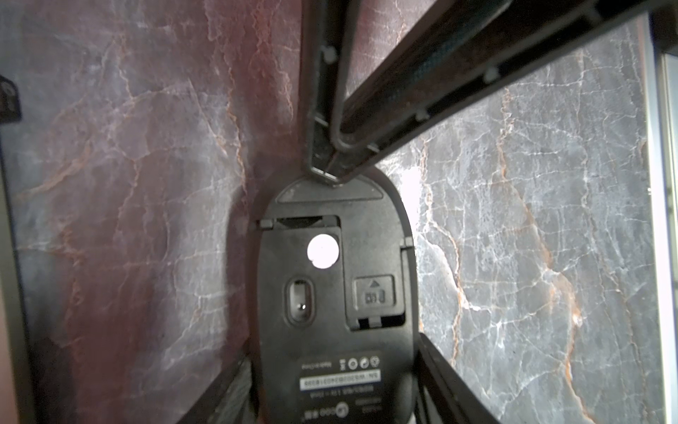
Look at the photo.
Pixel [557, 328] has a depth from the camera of 0.122 m.
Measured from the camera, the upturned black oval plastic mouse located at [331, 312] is 0.075 m away.
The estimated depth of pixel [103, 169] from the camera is 0.096 m.
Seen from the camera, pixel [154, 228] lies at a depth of 0.097 m.
